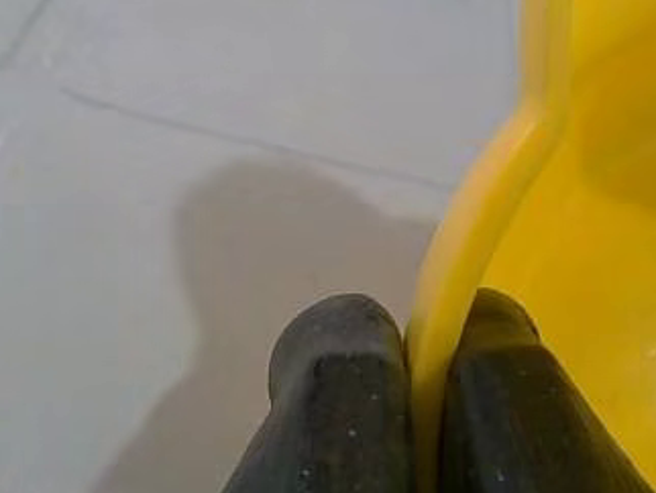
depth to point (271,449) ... 6.6 centimetres
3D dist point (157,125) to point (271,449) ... 8.9 centimetres
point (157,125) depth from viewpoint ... 14.3 centimetres
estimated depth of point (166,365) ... 12.0 centimetres
